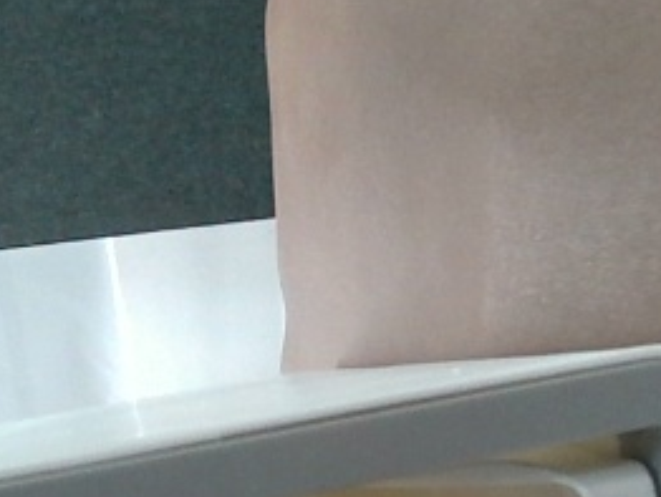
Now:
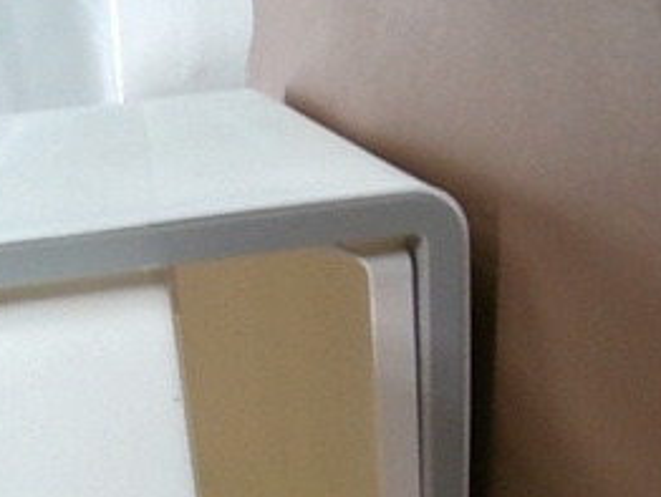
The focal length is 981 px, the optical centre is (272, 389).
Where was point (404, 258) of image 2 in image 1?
[637, 472]
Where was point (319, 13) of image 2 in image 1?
[375, 259]
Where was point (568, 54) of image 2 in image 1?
out of view
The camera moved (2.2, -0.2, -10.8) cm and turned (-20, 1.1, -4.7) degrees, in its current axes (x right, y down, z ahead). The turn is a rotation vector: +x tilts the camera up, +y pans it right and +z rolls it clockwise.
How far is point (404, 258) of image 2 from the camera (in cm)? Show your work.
Match in image 1: (637, 472)
Lens distortion: small
Corrected for the turn = (637, 472) rotated by (20, -1.1, 4.7) degrees = (631, 154)
Shift in x = 631 - 404 = 227 px
Pixels from centre = 631 - 272 = 359 px
Depth = (focal length * move right - pixels from centre * move ahead) / shift = (981 * 2.2 - 359 * (-10.8)) / 227 = (2158.2 - (-3877.2)) / 227 = 6035.4 / 227 = 26.6 cm
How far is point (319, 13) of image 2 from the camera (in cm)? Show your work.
Match in image 1: (375, 259)
Lens distortion: small
Corrected for the turn = (375, 259) rotated by (20, -1.1, 4.7) degrees = (393, -112)
Shift in y = -112 - 13 = -125 px
Pixels from centre = -112 - 389 = -501 px
Depth = (focal length * move down - pixels from centre * move ahead) / shift = (981 * (-0.2) - (-501) * (-10.8)) / (-125) = (-196.2 - 5410.8) / (-125) = -5607 / (-125) = 44.9 cm
